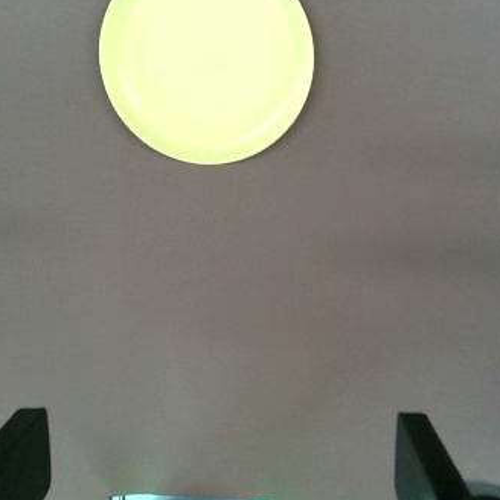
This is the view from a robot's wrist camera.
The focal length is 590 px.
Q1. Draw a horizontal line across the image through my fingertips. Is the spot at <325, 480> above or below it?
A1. In the image, the spot at <325, 480> is below the fingertips.

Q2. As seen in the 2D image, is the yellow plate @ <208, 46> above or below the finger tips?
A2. In the 2D image, the yellow plate @ <208, 46> is above the finger tips.

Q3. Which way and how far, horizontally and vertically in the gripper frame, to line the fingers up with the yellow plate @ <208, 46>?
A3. Go 38 mm left and 163 mm up.

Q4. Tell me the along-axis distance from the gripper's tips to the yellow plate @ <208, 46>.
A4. 375 mm along the approach axis.

